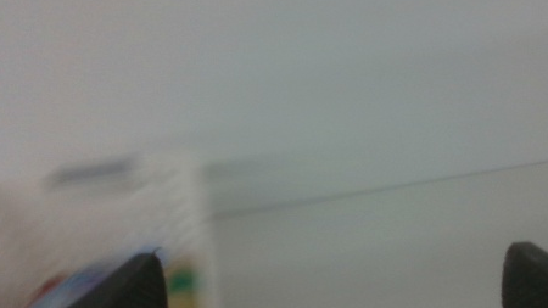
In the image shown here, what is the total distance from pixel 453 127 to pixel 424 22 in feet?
0.460

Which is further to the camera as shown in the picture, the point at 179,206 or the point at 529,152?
the point at 529,152

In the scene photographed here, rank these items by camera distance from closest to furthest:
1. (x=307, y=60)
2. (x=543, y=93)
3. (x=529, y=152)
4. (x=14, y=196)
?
(x=14, y=196)
(x=307, y=60)
(x=543, y=93)
(x=529, y=152)

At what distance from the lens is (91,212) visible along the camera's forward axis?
519 millimetres

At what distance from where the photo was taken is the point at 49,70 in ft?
1.741

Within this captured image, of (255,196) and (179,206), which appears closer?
(179,206)

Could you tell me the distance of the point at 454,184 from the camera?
2.091 feet

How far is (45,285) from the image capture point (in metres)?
0.538

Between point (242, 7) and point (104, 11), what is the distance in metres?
0.122

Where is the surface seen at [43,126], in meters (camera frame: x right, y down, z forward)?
(-0.225, -0.028, 0.564)

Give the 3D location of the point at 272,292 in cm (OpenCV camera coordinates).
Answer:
(-0.2, 13.6, 54.1)

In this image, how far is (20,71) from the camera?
0.528 metres

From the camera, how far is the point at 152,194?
0.514 metres

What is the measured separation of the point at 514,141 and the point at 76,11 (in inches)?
19.65

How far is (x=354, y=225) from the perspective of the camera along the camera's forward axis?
0.605m

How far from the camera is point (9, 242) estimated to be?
0.510 metres

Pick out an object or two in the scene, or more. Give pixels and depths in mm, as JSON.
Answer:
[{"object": "dustbin", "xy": [98, 220], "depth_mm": 525}]

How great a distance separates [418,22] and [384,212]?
0.212 meters
